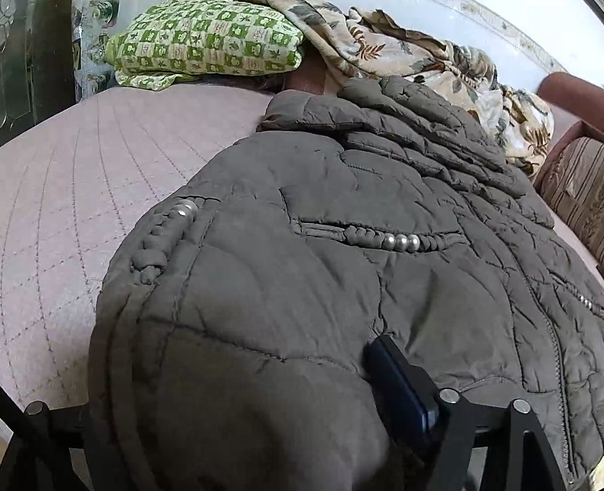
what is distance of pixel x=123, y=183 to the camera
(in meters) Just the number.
0.20
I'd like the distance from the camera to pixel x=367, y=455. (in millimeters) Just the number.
60
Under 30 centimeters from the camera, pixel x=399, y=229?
Yes.
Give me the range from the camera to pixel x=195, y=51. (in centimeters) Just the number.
49
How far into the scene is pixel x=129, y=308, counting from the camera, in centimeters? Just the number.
7
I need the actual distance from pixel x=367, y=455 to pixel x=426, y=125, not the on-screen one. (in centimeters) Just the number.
36
